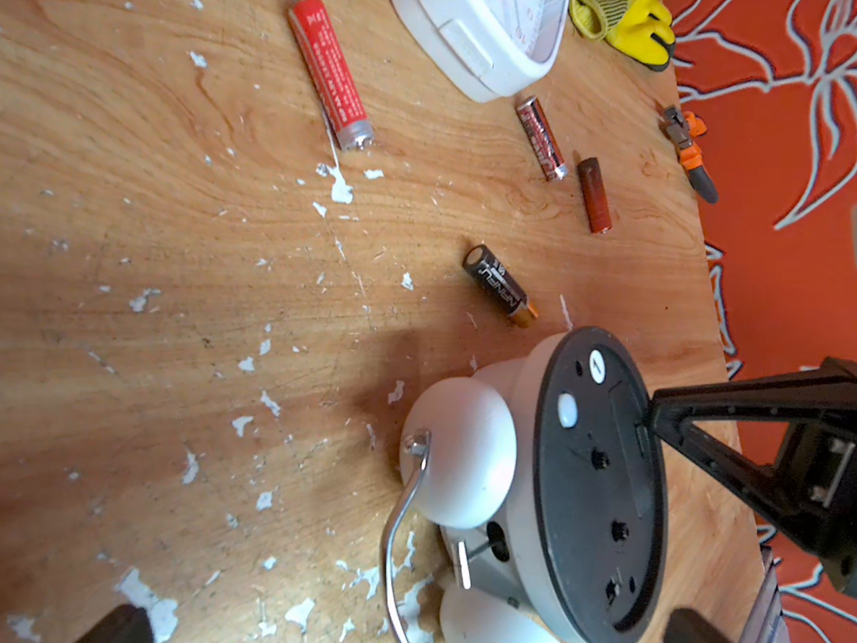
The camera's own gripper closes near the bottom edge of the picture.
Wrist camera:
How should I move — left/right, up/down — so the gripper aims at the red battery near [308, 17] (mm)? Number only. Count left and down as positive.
(40, -111)

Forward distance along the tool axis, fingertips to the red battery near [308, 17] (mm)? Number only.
142

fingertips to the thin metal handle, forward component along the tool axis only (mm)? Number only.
64

